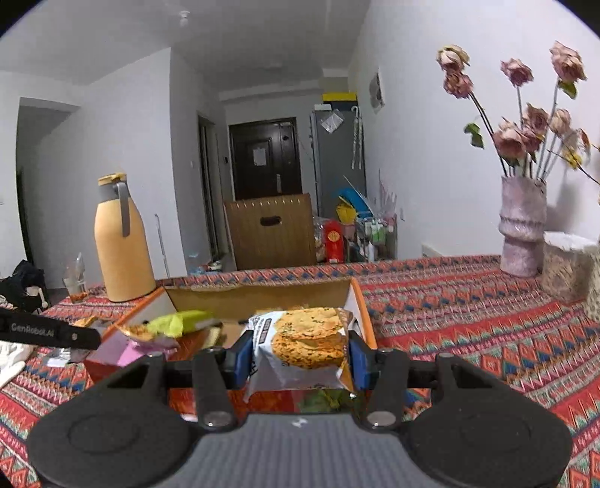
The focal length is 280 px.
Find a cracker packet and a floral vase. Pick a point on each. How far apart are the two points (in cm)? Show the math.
Cracker packet: at (300, 348), depth: about 12.0 cm
Floral vase: at (521, 224), depth: about 48.0 cm
Difference in the image plane: about 52.0 cm
Depth difference = 48.0 - 12.0 = 36.0 cm
Distance = sqrt(difference in the image plane^2 + depth difference^2) = sqrt(52.0^2 + 36.0^2) = 63.2 cm
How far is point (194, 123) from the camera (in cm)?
296.0
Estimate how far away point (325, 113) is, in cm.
270.2
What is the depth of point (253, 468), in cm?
4.1
